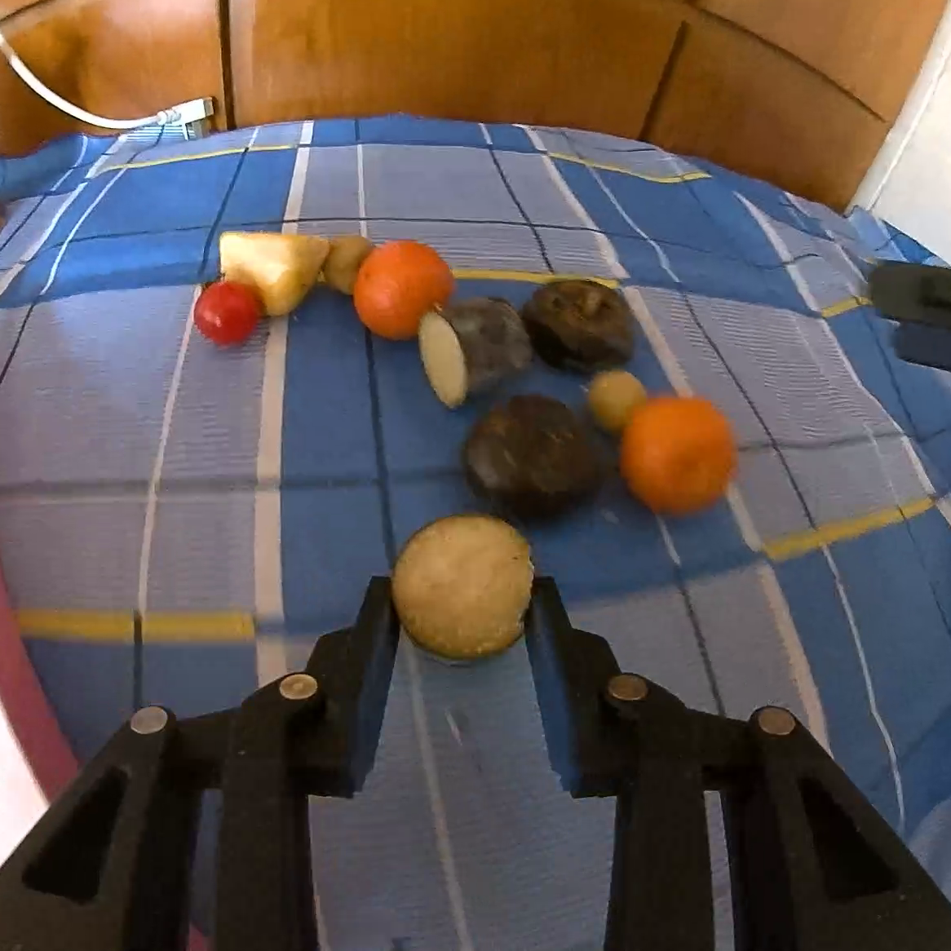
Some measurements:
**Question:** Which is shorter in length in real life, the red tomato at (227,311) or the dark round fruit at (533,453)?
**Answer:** red tomato

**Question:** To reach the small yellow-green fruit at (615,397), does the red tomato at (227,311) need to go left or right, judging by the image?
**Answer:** right

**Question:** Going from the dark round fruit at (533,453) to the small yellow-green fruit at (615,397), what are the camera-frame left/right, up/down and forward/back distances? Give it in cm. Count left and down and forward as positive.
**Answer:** [-3.4, -2.1, 2.7]

